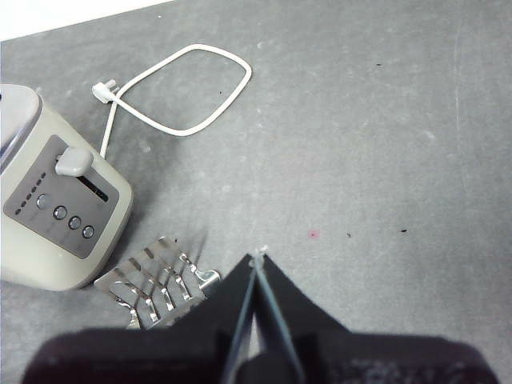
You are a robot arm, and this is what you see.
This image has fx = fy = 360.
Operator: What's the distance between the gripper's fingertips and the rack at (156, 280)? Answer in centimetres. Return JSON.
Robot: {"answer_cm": 28}
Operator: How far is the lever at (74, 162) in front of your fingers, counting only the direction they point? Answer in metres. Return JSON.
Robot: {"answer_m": 0.20}
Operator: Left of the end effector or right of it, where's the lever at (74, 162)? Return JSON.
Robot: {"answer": "left"}
